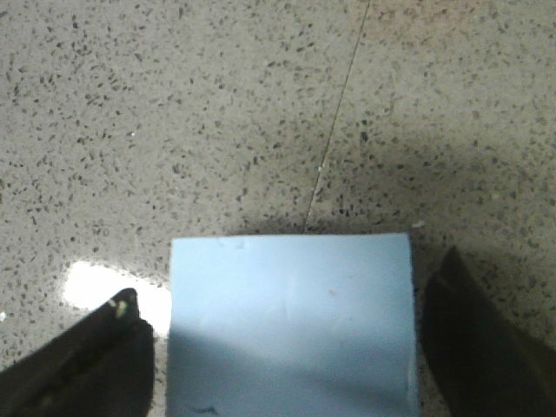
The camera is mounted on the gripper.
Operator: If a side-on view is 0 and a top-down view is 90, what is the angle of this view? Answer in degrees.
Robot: 83 degrees
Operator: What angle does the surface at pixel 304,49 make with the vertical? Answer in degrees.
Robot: 90 degrees
